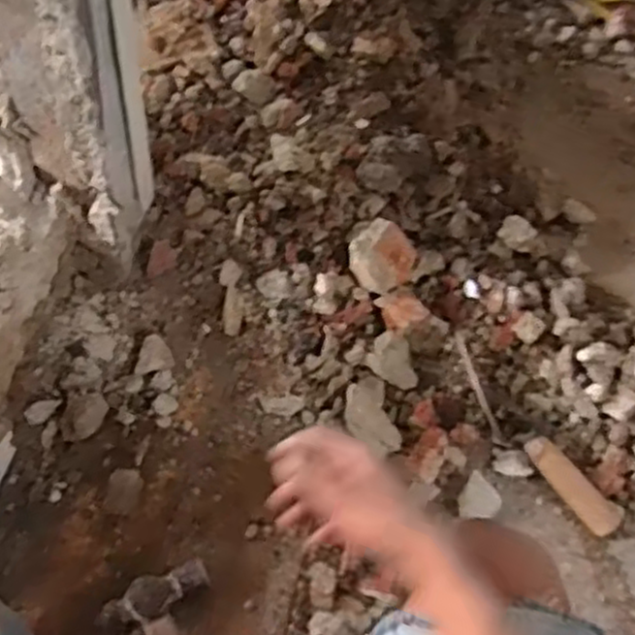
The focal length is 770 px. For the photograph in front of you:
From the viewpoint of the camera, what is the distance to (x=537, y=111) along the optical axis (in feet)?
4.048

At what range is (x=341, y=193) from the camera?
985 mm

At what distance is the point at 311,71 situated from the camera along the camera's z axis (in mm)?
1012

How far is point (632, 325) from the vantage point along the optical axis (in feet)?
3.441

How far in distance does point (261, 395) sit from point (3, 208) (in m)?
0.367

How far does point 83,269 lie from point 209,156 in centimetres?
21.7

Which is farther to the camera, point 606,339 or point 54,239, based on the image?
point 606,339

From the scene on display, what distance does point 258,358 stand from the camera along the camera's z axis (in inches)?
37.36

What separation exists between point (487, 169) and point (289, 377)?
0.435 metres

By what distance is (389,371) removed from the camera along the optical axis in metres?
0.957

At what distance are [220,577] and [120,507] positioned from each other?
13.0cm

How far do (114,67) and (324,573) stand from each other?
0.568 metres

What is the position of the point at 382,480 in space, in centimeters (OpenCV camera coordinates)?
(4.5, 11.5, 56.1)

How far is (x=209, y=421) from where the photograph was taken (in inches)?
36.14

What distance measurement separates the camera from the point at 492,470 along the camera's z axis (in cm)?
94.8

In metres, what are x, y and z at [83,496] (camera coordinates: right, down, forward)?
(-0.261, 0.200, 0.854)

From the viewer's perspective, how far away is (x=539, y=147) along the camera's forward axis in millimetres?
1191

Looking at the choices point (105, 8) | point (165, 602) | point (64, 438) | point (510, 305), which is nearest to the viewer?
point (105, 8)

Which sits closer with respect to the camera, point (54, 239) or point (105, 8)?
point (105, 8)

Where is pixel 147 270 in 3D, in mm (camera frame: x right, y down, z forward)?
(-215, -59, 958)

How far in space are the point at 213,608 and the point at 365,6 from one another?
783 mm

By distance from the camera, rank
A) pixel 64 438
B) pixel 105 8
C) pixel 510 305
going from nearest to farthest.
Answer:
pixel 105 8
pixel 64 438
pixel 510 305

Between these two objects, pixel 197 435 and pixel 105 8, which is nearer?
pixel 105 8
